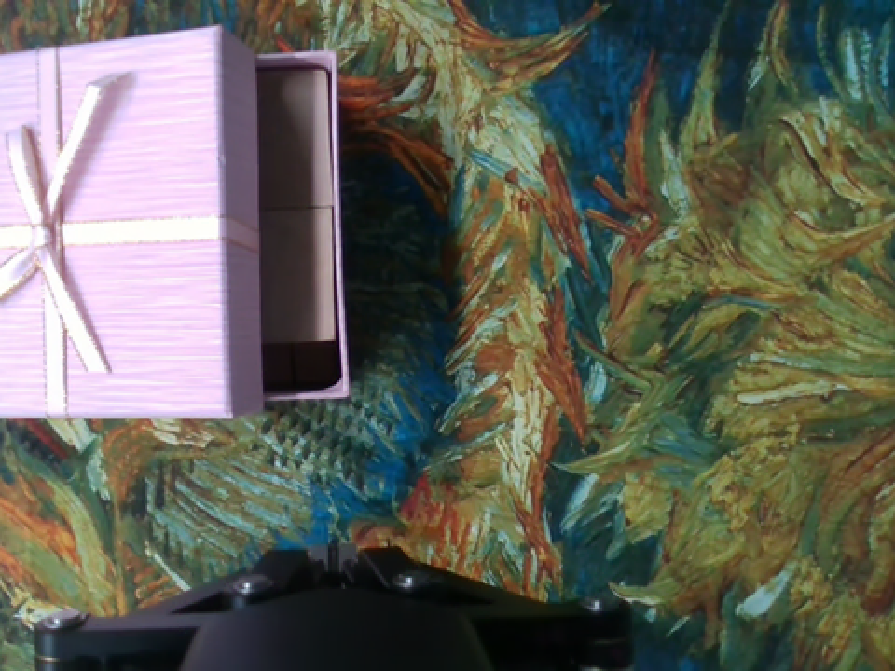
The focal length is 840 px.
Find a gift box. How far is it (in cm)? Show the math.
Location: (122, 161)
Edge pixels: (118, 40), (129, 417)
Size in pixels = sqrt((129 - 118)^2 + (417 - 40)^2) = 377 px
True size ≈ 14.9 cm
Distance = focal length * true size / size in pixels = 840 * 14.9 / 377 = 33.2 cm
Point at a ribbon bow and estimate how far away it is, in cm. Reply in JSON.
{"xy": [34, 260], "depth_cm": 34.5}
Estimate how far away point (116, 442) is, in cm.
42.8
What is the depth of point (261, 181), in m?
0.364
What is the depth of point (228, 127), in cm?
32.7
